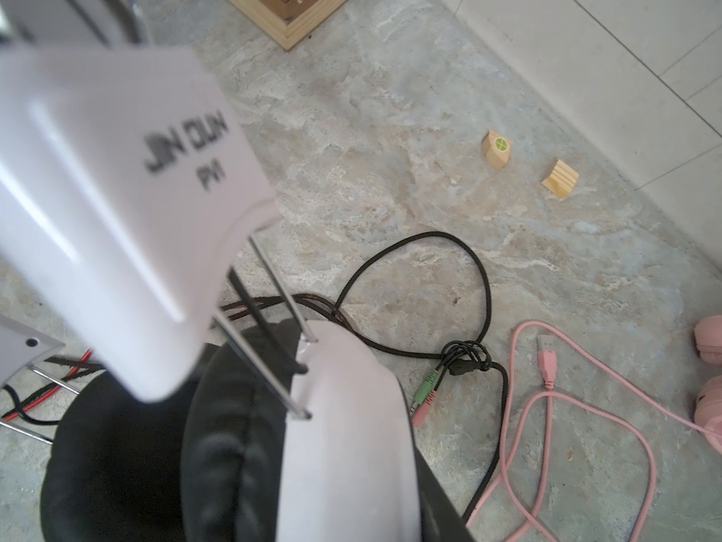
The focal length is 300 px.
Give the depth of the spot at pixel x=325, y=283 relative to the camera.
roughly 29.2 centimeters
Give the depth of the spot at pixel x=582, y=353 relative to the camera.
roughly 33.5 centimeters
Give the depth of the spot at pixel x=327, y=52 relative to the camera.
roughly 36.7 centimeters
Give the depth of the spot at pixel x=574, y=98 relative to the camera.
roughly 43.0 centimeters
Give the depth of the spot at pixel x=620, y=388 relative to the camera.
roughly 33.8 centimeters
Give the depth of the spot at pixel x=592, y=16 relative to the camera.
roughly 37.4 centimeters
